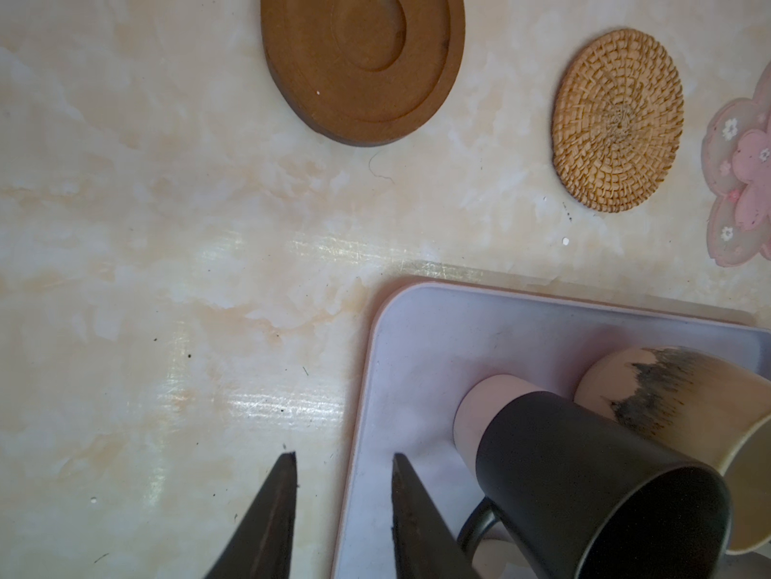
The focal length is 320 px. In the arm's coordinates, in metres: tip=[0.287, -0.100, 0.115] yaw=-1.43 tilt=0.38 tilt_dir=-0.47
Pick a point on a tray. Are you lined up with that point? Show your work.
Tray: pixel (451, 334)
Spot straight below the gripper: (300, 345)
Error right in the image ≈ 0.100 m
Error up in the image ≈ 0.000 m
Image right, in the arm's axes = (cos(yaw), sin(yaw)) = (cos(-1.43), sin(-1.43)) = (0.140, -0.990)
Image up, in the arm's axes = (-sin(yaw), cos(yaw)) = (0.990, 0.140)
Move = error right · image right + error up · image up = 0.100 · (0.140, -0.990) + 0.000 · (0.990, 0.140) = (0.014, -0.099) m
New position = tip + move = (0.287, -0.100) + (0.014, -0.099) = (0.301, -0.199) m
Distance to move = √(0.014² + (-0.099)²) = 0.100 m
Lined up (within 0.02 m)? 0.100 ≥ 0.02, so no
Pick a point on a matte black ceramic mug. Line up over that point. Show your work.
Matte black ceramic mug: pixel (608, 507)
Spot straight below the gripper: (300, 345)
Error right in the image ≈ 0.109 m
Error up in the image ≈ -0.037 m
Image right, in the arm's axes = (cos(yaw), sin(yaw)) = (cos(-1.43), sin(-1.43)) = (0.140, -0.990)
Image up, in the arm's axes = (-sin(yaw), cos(yaw)) = (0.990, 0.140)
Move = error right · image right + error up · image up = 0.109 · (0.140, -0.990) + (-0.037) · (0.990, 0.140) = (-0.021, -0.113) m
New position = tip + move = (0.287, -0.100) + (-0.021, -0.113) = (0.266, -0.213) m
Distance to move = √((-0.021)² + (-0.113)²) = 0.115 m
Lined up to begin with (within 0.02 m)? 0.115 ≥ 0.02, so no
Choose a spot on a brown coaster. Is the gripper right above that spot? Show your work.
Brown coaster: pixel (364, 61)
Spot straight below the gripper: (300, 345)
Error right in the image ≈ 0.038 m
Error up in the image ≈ 0.148 m
Image right, in the arm's axes = (cos(yaw), sin(yaw)) = (cos(-1.43), sin(-1.43)) = (0.140, -0.990)
Image up, in the arm's axes = (-sin(yaw), cos(yaw)) = (0.990, 0.140)
Move = error right · image right + error up · image up = 0.038 · (0.140, -0.990) + 0.148 · (0.990, 0.140) = (0.152, -0.017) m
New position = tip + move = (0.287, -0.100) + (0.152, -0.017) = (0.439, -0.117) m
Distance to move = √(0.152² + (-0.017)²) = 0.153 m
Lined up (within 0.02 m)? 0.153 ≥ 0.02, so no
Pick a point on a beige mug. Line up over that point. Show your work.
Beige mug: pixel (692, 401)
Spot straight below the gripper: (300, 345)
Error right in the image ≈ 0.206 m
Error up in the image ≈ -0.023 m
Image right, in the arm's axes = (cos(yaw), sin(yaw)) = (cos(-1.43), sin(-1.43)) = (0.140, -0.990)
Image up, in the arm's axes = (-sin(yaw), cos(yaw)) = (0.990, 0.140)
Move = error right · image right + error up · image up = 0.206 · (0.140, -0.990) + (-0.023) · (0.990, 0.140) = (0.006, -0.207) m
New position = tip + move = (0.287, -0.100) + (0.006, -0.207) = (0.293, -0.307) m
Distance to move = √(0.006² + (-0.207)²) = 0.207 m
Lined up to begin with (within 0.02 m)? 0.207 ≥ 0.02, so no
